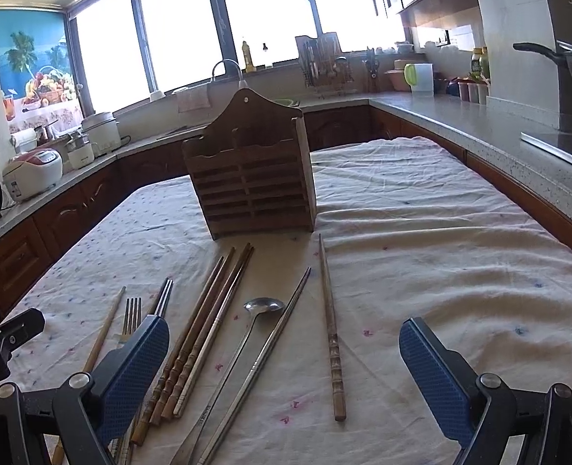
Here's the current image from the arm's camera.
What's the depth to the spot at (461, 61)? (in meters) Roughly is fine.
1.15 m.
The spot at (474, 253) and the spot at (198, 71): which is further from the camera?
The spot at (198, 71).
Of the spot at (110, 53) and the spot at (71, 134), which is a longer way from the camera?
The spot at (110, 53).
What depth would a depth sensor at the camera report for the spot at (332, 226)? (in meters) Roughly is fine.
0.37 m.
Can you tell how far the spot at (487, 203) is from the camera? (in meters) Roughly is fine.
0.34 m.
